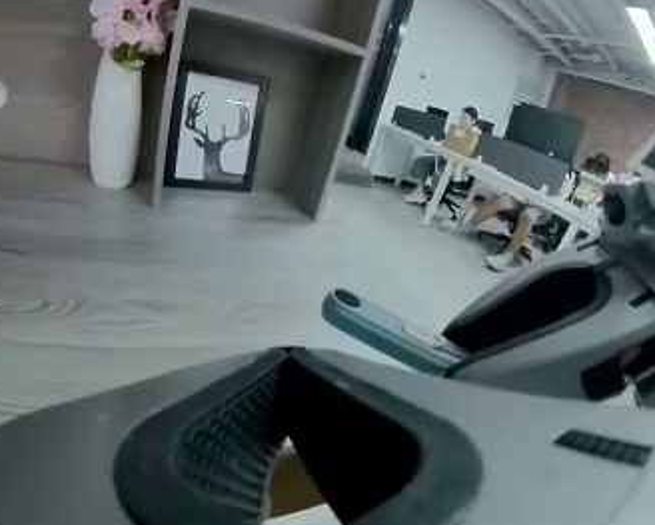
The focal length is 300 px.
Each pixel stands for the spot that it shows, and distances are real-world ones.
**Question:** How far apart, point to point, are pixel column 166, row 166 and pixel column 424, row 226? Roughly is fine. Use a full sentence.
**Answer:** A straight line from pixel column 166, row 166 to pixel column 424, row 226 would be 276 cm long.

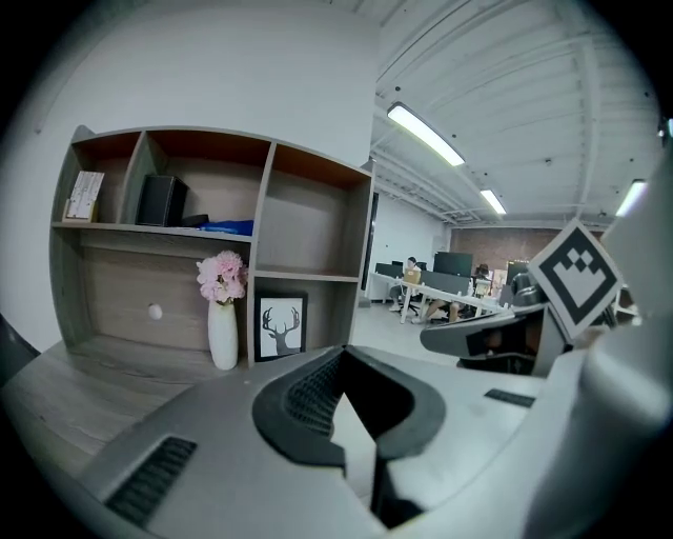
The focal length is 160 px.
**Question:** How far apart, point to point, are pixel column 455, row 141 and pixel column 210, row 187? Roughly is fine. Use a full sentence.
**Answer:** A straight line from pixel column 455, row 141 to pixel column 210, row 187 would be 250 cm long.

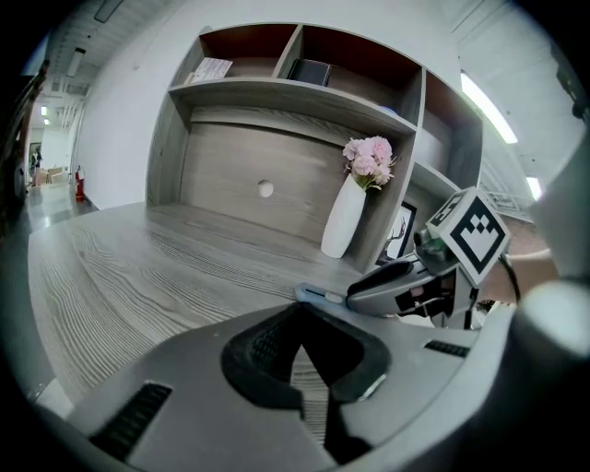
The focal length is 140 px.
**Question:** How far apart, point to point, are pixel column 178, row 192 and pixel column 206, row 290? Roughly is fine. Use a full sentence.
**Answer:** A straight line from pixel column 178, row 192 to pixel column 206, row 290 would be 43 cm long.

